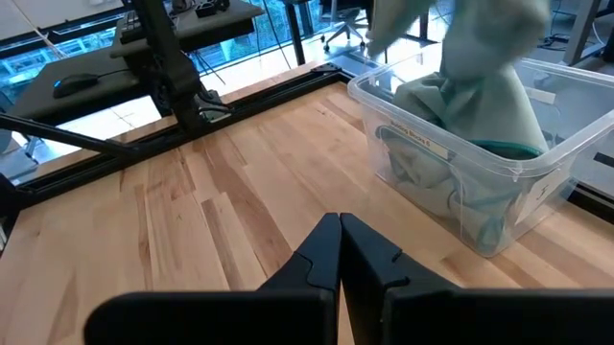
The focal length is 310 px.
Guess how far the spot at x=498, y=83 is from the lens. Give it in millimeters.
Estimated at 337 millimeters.
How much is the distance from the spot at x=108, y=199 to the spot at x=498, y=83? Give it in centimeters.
My estimate is 64.0 centimeters.
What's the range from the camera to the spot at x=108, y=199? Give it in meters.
0.569 meters from the camera.
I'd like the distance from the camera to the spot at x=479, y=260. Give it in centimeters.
34.9 centimeters.
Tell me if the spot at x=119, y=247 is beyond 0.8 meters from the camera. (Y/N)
N
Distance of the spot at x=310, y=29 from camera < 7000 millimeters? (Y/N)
Y
